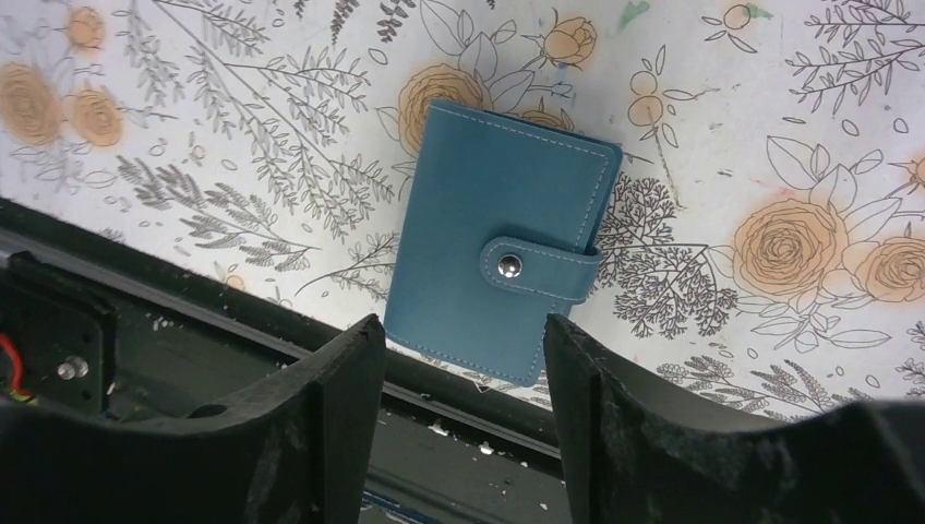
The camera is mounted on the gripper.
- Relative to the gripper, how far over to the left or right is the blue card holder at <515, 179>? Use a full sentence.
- Lining my fingers up with the blue card holder at <515, 179> takes a sideways move of 19 mm right.
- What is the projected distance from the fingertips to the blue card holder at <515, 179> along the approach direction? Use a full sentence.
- The along-axis distance from the fingertips to the blue card holder at <515, 179> works out to 58 mm.
